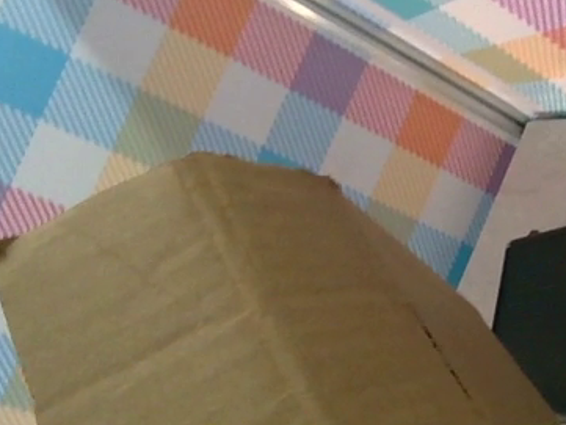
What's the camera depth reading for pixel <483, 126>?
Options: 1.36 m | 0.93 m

0.93 m

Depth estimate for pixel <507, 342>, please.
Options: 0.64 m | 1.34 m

0.64 m

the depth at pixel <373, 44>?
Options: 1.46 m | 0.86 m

0.86 m

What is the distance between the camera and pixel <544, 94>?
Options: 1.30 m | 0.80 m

0.80 m

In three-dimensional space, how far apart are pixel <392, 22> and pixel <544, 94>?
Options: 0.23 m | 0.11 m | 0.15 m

0.23 m

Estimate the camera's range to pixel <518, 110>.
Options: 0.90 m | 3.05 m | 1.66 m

0.90 m

